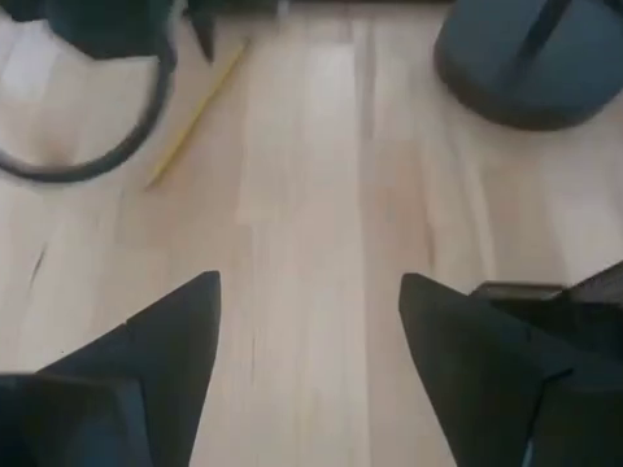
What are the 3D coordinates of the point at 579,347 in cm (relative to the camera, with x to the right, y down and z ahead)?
(15.5, 6.6, 25.9)

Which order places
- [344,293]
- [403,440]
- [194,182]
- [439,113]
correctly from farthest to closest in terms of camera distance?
[439,113]
[194,182]
[344,293]
[403,440]

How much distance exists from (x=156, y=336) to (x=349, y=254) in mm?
242

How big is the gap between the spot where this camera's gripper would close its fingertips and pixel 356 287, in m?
0.189

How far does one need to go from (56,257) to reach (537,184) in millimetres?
370

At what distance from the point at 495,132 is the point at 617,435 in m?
0.347

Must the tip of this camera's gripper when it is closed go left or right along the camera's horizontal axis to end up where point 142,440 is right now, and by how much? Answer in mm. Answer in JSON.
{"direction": "left", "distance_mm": 26}

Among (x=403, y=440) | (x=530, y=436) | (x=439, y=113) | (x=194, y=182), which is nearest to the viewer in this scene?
(x=530, y=436)

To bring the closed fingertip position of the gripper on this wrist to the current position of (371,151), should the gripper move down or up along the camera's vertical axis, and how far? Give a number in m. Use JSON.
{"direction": "up", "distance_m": 0.086}

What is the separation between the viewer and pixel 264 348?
0.273 meters

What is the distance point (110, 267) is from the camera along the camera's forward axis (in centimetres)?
29.2

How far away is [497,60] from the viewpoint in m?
0.359

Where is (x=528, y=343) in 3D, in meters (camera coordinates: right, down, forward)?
(0.036, 0.018, 0.074)

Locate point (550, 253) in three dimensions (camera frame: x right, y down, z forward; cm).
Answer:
(16.9, 1.4, 31.5)

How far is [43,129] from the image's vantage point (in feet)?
1.128

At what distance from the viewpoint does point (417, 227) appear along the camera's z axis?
319 mm

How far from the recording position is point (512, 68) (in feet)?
1.168

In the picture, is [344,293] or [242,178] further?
[242,178]

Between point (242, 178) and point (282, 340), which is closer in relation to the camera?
point (282, 340)

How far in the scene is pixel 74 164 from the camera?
329 mm

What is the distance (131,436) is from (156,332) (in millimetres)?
17

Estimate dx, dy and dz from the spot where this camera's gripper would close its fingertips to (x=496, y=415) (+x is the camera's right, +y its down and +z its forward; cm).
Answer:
(3.0, 1.1, -3.8)

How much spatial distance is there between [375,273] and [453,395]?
0.714 ft

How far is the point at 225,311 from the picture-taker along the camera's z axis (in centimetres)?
28.2

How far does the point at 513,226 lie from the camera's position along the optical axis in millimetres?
323

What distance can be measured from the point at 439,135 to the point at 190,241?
0.219 meters

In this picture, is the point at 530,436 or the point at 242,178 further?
the point at 242,178
